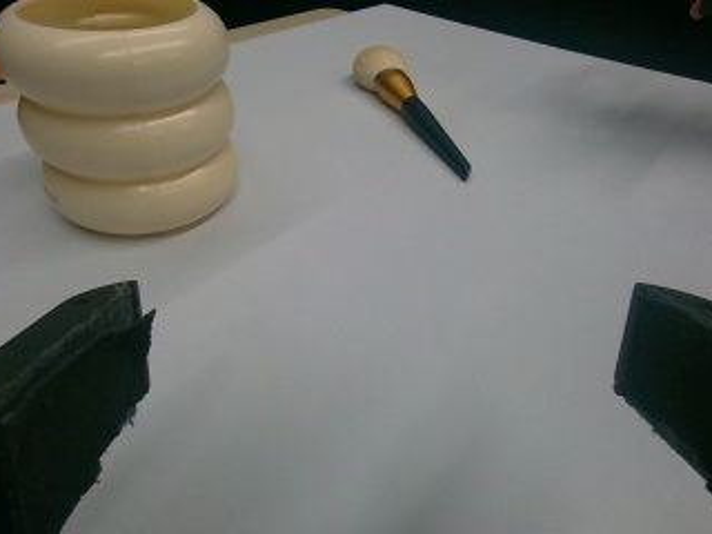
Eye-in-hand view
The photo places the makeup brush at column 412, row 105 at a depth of 37.4 centimetres.
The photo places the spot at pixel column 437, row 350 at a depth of 21.3 centimetres.
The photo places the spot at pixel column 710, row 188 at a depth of 34.7 centimetres.
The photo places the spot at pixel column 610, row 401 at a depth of 20.2 centimetres.
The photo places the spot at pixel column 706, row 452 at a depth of 7.6 centimetres.
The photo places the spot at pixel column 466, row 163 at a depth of 32.7 centimetres.
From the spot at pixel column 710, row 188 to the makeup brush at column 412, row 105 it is 21.9 centimetres.
